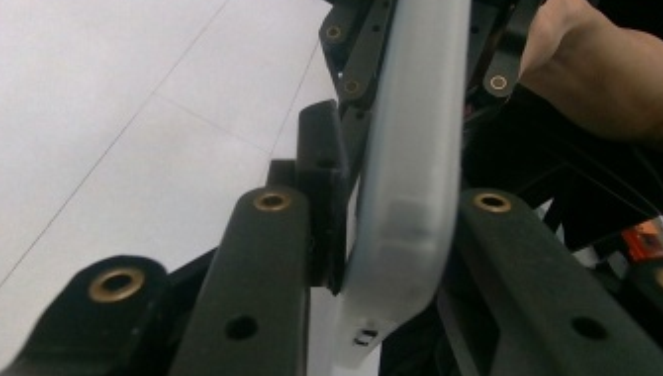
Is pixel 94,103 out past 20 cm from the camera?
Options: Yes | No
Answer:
Yes
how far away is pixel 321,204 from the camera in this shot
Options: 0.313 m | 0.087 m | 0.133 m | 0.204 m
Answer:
0.087 m
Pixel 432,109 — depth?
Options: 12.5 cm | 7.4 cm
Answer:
7.4 cm
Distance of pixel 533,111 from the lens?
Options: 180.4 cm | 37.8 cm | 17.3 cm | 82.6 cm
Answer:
37.8 cm
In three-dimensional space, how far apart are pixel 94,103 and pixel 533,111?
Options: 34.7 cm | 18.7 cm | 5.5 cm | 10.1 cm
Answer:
34.7 cm
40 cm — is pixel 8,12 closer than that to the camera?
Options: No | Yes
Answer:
Yes
